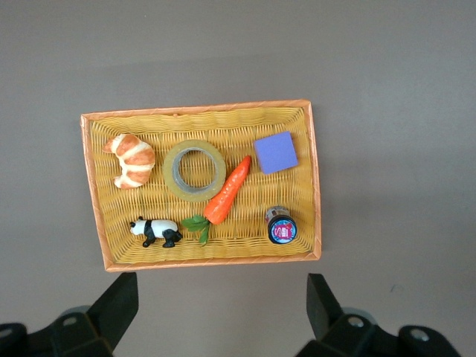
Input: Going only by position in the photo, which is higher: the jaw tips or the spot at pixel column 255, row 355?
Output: the jaw tips
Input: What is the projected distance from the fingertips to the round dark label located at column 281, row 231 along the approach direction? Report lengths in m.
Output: 0.318
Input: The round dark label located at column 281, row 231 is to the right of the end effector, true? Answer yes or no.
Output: yes
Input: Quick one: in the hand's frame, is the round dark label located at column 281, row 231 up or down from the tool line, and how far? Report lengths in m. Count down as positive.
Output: 0.050
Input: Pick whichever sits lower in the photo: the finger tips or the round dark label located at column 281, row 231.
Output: the finger tips
